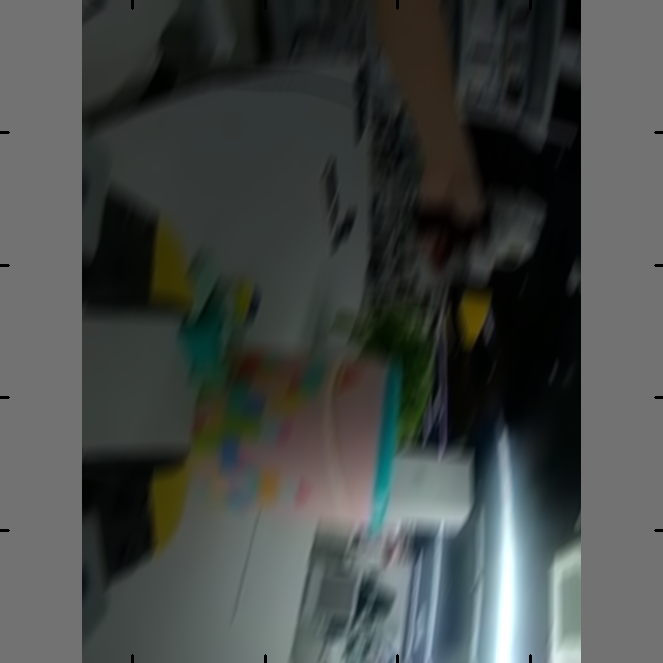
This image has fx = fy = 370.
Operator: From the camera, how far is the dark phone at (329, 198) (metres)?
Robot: 0.872
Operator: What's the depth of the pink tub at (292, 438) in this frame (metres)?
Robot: 0.332
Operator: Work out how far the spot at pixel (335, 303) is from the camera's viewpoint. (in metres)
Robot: 1.135
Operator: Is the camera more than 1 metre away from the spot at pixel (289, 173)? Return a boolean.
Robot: False
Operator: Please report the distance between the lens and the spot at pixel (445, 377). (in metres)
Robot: 5.404
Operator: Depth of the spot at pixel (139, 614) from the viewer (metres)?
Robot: 0.219
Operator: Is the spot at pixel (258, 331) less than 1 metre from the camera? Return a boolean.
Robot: True
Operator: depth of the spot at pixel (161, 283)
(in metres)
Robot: 0.095
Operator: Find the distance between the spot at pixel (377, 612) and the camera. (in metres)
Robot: 2.227
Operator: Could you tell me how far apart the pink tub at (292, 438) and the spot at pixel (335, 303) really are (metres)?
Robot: 0.825
